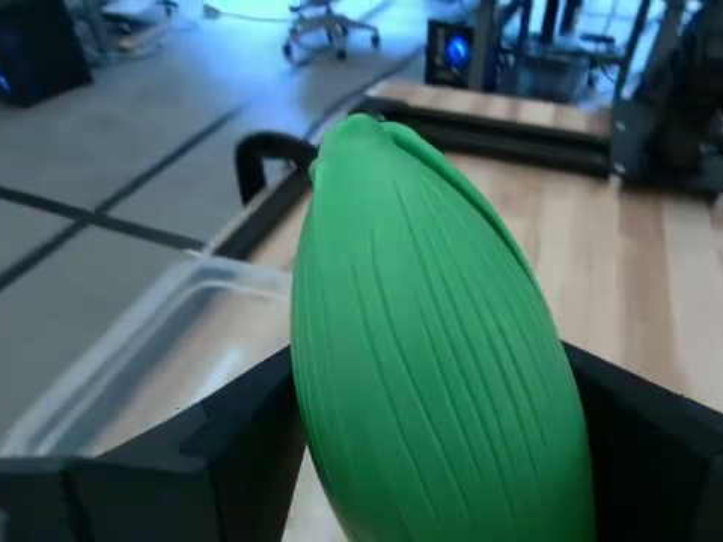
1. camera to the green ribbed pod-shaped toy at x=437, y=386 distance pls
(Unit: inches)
2.7
